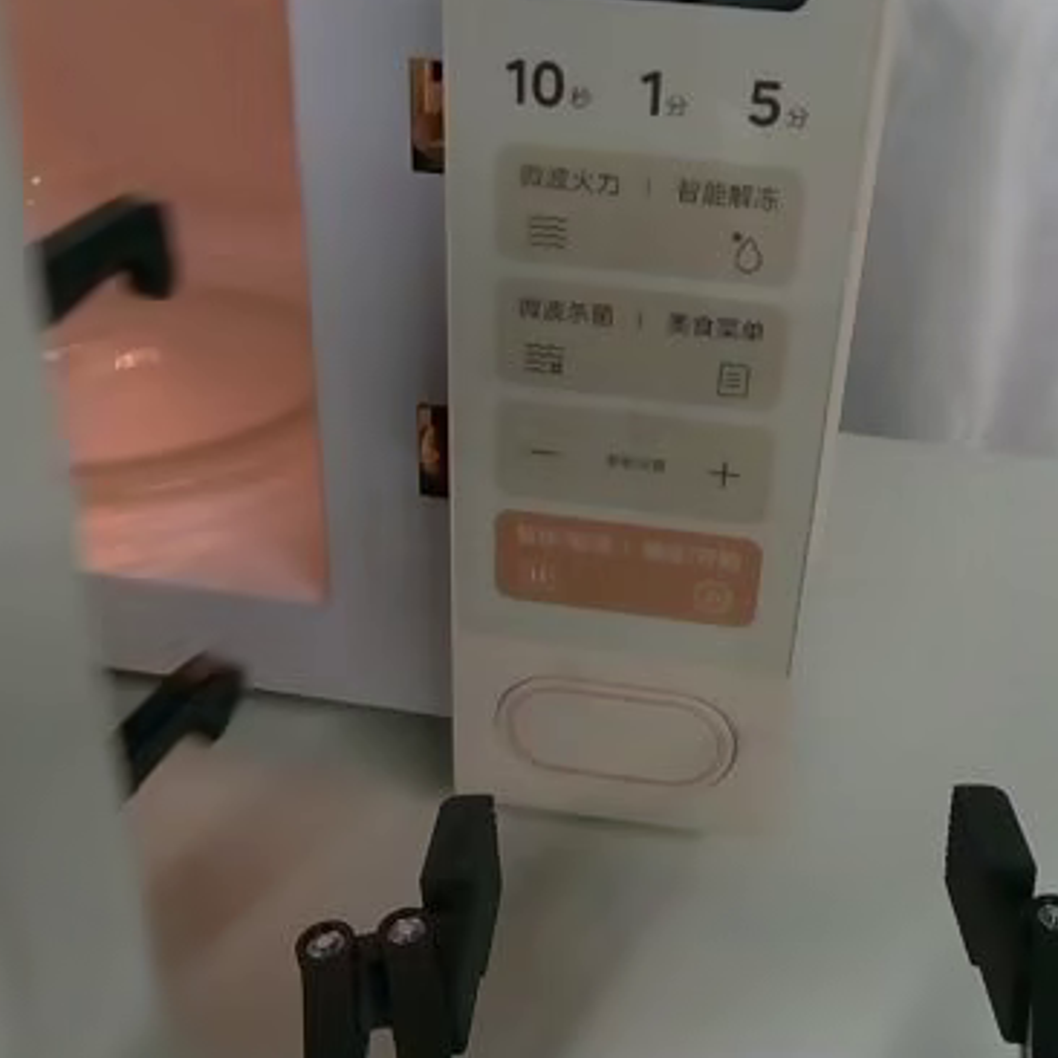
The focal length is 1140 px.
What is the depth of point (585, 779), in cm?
28.0
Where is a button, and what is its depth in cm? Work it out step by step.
Pixel: (565, 727)
Opposite edges: (497, 716), (735, 749)
Size in pixels = sqrt((735 - 497)**2 + (749 - 716)**2) = 240 px
True size ~ 5.7 cm
Depth = focal length * true size / size in pixels = 1140 * 5.7 / 240 = 27.1 cm
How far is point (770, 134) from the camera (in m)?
0.21
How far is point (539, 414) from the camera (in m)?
0.24
